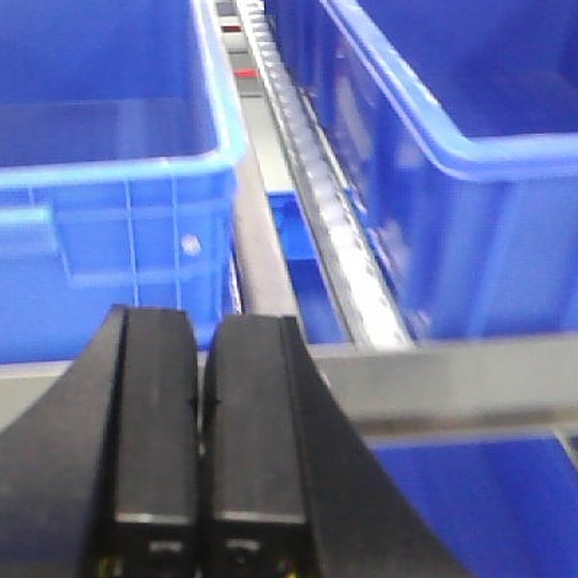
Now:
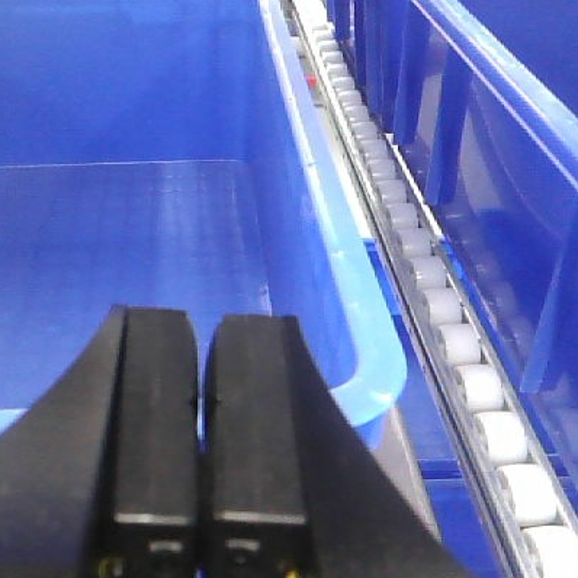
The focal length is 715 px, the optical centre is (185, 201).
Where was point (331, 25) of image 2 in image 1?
[261, 3]
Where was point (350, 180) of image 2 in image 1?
[268, 118]
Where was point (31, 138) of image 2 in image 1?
[15, 83]
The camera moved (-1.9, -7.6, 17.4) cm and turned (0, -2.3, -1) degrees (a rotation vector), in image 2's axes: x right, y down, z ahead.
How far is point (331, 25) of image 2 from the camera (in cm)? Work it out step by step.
In image 1: (261, 3)
Lens distortion: small
With the camera's turn undone = (261, 3) rotated by (0, 2.3, 1) degrees = (294, 4)
Parallax in x = 294 - 331 = -37 px
Pixels from centre = 294 - 185 = 109 px
Depth = (focal length * move right - pixels from centre * move ahead) / parallax = (715 * (-1.9) - 109 * 17.4) / (-37) = (-1358.5 - 1896.6) / (-37) = -3255.1 / (-37) = 88.0 cm
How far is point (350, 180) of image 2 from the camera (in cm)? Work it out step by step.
In image 1: (268, 118)
Lens distortion: small
With the camera's turn undone = (268, 118) rotated by (0, 2.3, 1) degrees = (299, 119)
Parallax in y = 119 - 180 = -61 px
Pixels from centre = 119 - 201 = -82 px
Depth = (focal length * move down - pixels from centre * move ahead) / parallax = (715 * (-7.6) - (-82) * 17.4) / (-61) = (-5434 - (-1426.8)) / (-61) = -4007.2 / (-61) = 65.7 cm
